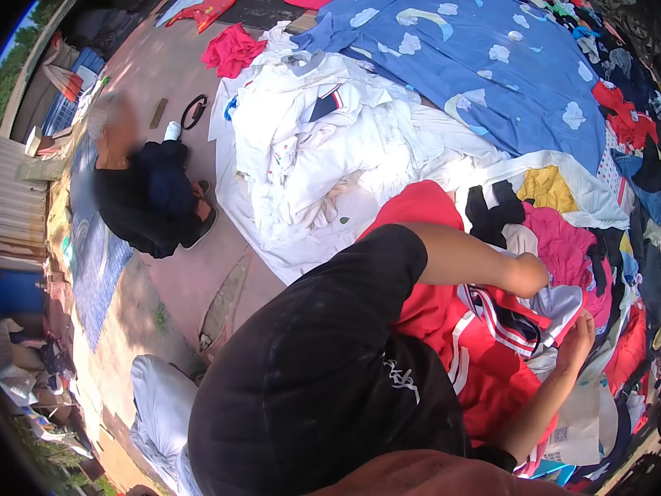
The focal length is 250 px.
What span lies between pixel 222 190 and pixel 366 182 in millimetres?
713

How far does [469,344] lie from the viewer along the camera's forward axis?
1.910 ft

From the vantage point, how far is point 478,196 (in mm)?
808

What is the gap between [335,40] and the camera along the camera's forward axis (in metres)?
0.94

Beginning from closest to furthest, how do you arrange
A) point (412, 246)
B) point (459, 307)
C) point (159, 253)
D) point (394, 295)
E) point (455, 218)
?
point (394, 295) < point (412, 246) < point (455, 218) < point (459, 307) < point (159, 253)

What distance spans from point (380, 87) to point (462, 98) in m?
0.35

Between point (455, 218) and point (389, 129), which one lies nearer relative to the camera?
point (455, 218)

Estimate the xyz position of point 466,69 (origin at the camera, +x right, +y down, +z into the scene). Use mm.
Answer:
(600, -800, 806)

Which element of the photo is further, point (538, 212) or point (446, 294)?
point (538, 212)

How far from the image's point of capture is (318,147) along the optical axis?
81.1cm

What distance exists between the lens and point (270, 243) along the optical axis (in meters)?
1.04

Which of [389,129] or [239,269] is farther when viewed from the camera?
[239,269]

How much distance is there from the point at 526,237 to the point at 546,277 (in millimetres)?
381

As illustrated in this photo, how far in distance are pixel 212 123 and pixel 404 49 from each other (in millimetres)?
1093

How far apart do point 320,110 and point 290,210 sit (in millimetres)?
376

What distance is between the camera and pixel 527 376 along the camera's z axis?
16.54 inches

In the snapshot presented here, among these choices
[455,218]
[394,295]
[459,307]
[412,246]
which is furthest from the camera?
[459,307]

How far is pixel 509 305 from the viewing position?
16.13 inches

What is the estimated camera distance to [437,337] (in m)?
0.47

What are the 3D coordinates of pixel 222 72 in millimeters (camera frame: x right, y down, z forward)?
(-689, -1068, 1186)

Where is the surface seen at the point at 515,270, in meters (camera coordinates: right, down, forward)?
(0.320, 0.044, 0.356)

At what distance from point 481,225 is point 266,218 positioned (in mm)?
827

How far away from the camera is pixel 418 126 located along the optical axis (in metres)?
0.88
